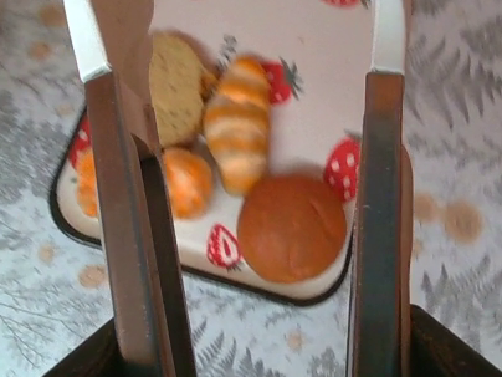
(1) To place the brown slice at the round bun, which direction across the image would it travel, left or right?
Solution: right
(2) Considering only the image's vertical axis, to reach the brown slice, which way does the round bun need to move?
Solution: up
